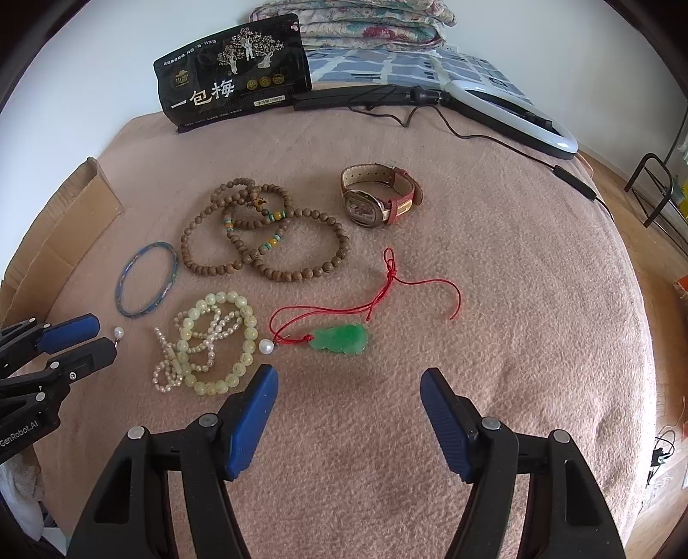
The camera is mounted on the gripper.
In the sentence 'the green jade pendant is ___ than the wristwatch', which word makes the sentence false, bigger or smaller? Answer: Bigger
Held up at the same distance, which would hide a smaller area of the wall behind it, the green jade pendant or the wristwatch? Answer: The green jade pendant
